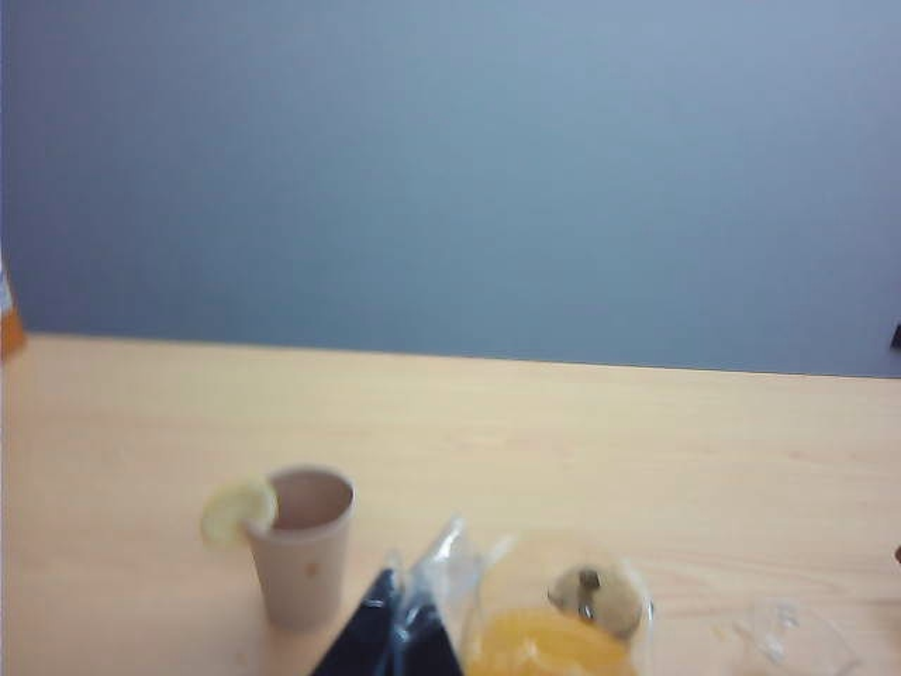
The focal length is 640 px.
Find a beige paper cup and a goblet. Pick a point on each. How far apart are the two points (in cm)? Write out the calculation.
Beige paper cup: pixel (303, 542), depth ≈ 40.5 cm
Goblet: pixel (556, 626), depth ≈ 27.9 cm
Difference in the image plane ≈ 14.2 cm
Depth difference = 40.5 - 27.9 = 12.6 cm
Total distance = sqrt(difference in the image plane^2 + depth difference^2) = sqrt(14.2^2 + 12.6^2) = 19.0 cm
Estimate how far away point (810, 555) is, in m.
0.546
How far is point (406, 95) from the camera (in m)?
1.363
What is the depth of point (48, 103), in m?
1.372
